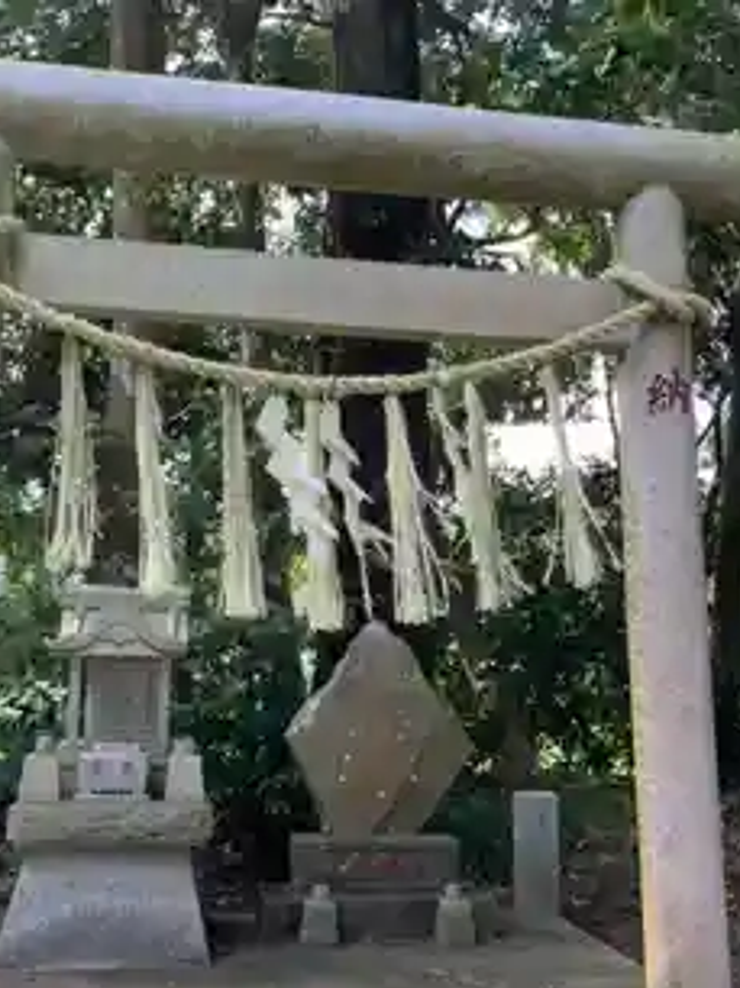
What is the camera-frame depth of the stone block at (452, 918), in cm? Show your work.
Edges: (455, 883), (455, 946)
Actual size across the view ≈ 27.4 cm
Apparent size = 946 - 883 = 63 px
Focal length ≈ 1340 px
Distance = focal length · actual size / apparent size = 1340 · 27.4 / 63 = 582.8 cm
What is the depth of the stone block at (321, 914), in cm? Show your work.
Edges: (319, 884), (319, 945)
Actual size across the view ≈ 26.4 cm
Apparent size = 945 - 884 = 61 px
Distance = focal length · actual size / apparent size = 1340 · 26.4 / 61 = 579.9 cm
